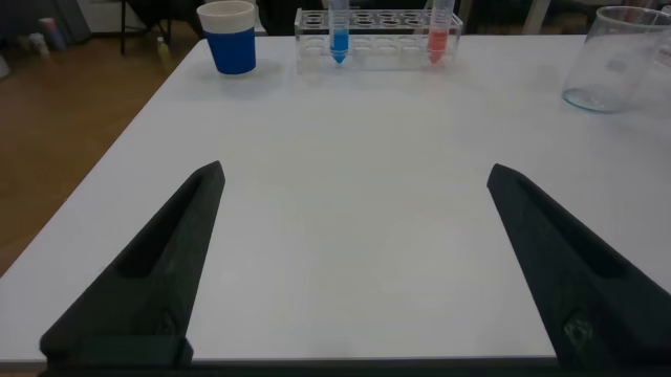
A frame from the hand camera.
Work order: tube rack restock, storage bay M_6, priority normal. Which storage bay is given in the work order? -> Bay M_6
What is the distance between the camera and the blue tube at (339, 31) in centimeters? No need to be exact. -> Roughly 48 centimeters.
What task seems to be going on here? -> The gripper may be about to handle lab items on the table, though it isn't holding anything yet.
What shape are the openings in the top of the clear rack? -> They are round.
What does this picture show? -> A gripper's two dark jaws reach over a white table that holds a blue and white cup, a clear rack with a blue-tipped and a red-tipped tube, and clear glassware on the right.
